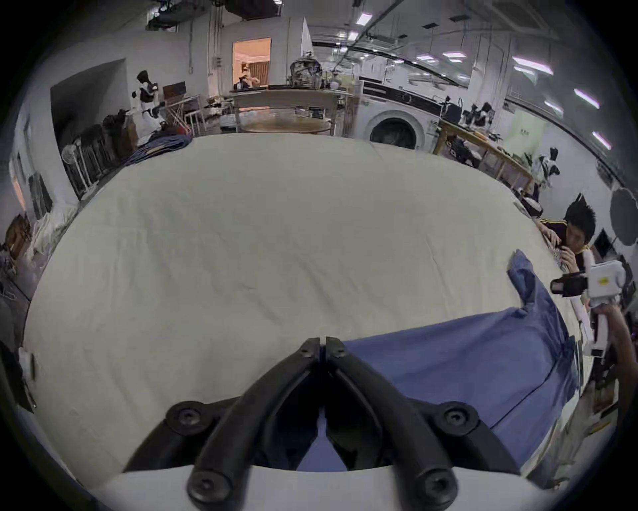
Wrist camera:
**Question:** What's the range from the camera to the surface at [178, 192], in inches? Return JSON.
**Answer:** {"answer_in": 12.9}

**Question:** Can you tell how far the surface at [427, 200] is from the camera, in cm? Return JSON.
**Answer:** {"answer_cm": 40.7}

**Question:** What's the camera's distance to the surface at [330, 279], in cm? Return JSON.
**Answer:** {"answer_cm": 24.0}

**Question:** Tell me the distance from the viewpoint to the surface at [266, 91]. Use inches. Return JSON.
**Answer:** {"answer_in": 34.7}

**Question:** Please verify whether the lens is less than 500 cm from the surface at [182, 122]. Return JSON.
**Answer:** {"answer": true}

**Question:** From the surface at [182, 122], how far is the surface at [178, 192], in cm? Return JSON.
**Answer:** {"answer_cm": 412.2}

